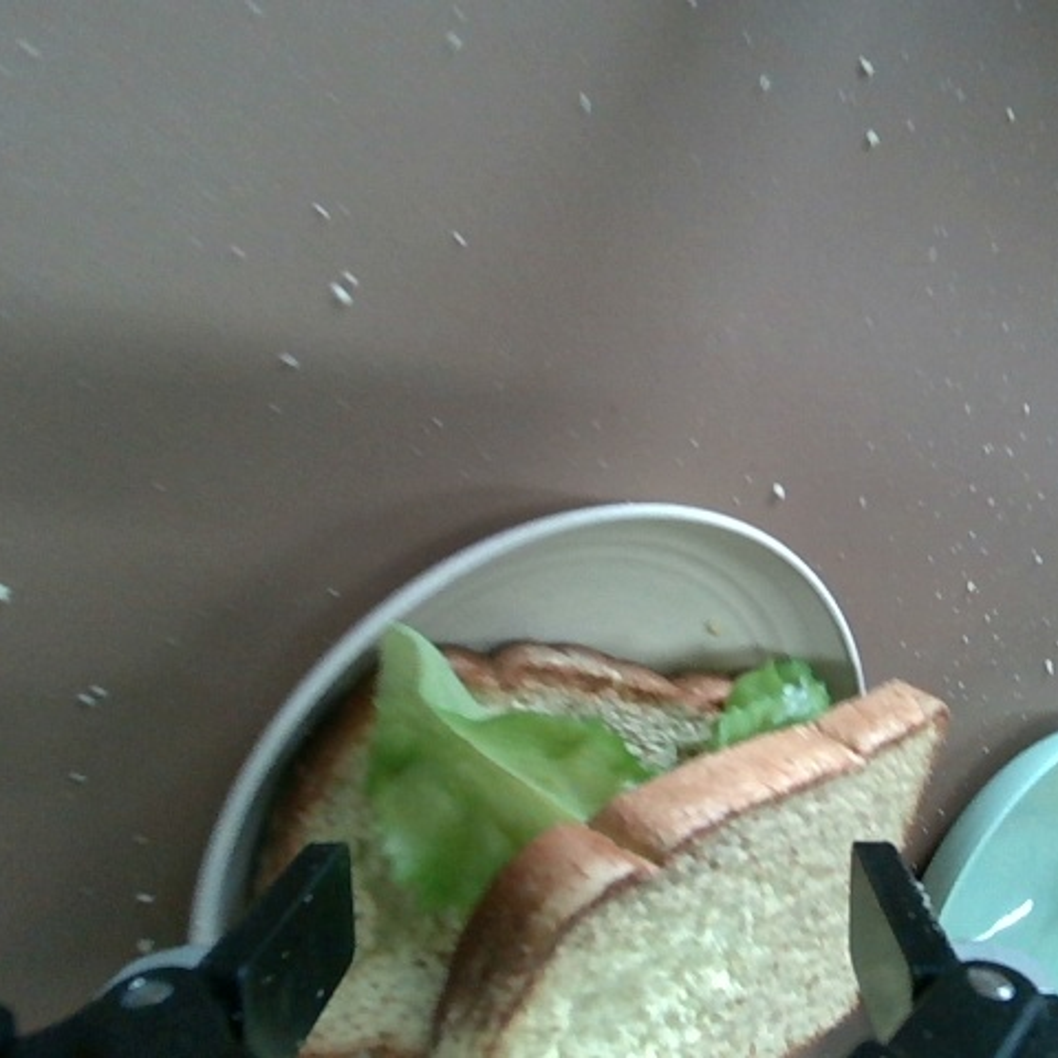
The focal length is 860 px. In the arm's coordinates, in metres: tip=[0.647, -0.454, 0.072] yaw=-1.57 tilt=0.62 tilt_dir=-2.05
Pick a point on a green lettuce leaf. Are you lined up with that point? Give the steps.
Green lettuce leaf: at (466, 772)
Where the gripper would land if it went straight down: (518, 759)
Offset right in the picture ≈ -0.011 m
Offset up in the picture ≈ -0.002 m
Picture right, in the arm's axes = (cos(yaw), sin(yaw)) = (cos(-1.57), sin(-1.57)) = (0.001, -1.000)
Picture up, in the arm's axes = (-sin(yaw), cos(yaw)) = (1.000, 0.001)
Move = offset right * picture right + offset up * picture up = -0.011 * (0.001, -1.000) + (-0.002) * (1.000, 0.001) = (-0.002, 0.011) m
New position = tip + move = (0.647, -0.454) + (-0.002, 0.011) = (0.645, -0.443) m
Length of the move = sqrt((-0.002)^2 + 0.011^2) = 0.011 m
Lined up (within 0.02 m)? 0.011 < 0.02, so yes
